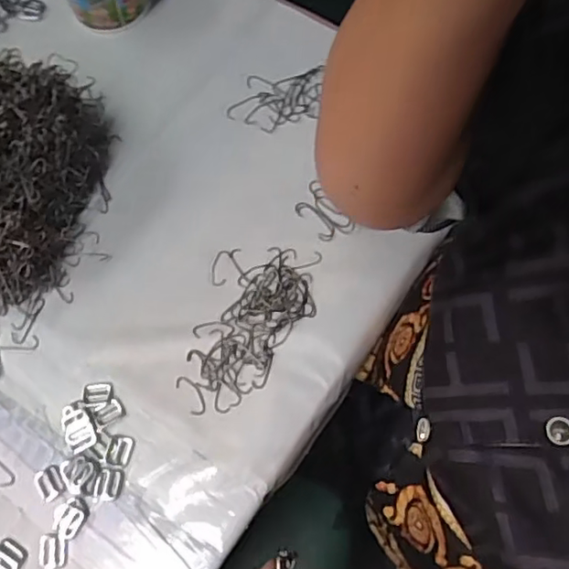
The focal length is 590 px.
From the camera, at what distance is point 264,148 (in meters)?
0.533

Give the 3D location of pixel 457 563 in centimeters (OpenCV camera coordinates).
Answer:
(10.9, 17.5, 38.1)

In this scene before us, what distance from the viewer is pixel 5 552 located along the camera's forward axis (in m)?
0.406

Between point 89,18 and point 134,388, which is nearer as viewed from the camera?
point 134,388

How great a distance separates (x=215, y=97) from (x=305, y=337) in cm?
24.7

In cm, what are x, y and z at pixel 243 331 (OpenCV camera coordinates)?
(-3.3, 3.7, 46.4)

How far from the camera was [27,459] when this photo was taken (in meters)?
0.430

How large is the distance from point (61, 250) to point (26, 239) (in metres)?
0.040

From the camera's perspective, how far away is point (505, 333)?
29.7 centimetres

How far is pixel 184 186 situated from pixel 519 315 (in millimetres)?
318

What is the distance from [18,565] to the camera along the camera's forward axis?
40.4 centimetres

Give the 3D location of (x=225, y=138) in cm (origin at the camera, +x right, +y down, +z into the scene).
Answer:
(-5.5, -13.4, 53.4)

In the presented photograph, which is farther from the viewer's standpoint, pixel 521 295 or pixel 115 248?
pixel 115 248

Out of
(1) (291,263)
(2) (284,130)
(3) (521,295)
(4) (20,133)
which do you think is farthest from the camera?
(2) (284,130)

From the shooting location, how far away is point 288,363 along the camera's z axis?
1.502 ft

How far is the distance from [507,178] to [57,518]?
36.9cm

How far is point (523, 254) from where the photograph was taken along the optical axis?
0.283 metres

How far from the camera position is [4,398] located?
1.465ft

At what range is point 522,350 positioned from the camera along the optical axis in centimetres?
29.4

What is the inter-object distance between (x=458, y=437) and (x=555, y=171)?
143mm

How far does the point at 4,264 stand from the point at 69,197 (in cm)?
7.6

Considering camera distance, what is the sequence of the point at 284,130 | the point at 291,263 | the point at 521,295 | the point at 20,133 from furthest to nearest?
the point at 284,130 → the point at 291,263 → the point at 20,133 → the point at 521,295

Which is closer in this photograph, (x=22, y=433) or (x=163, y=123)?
(x=22, y=433)
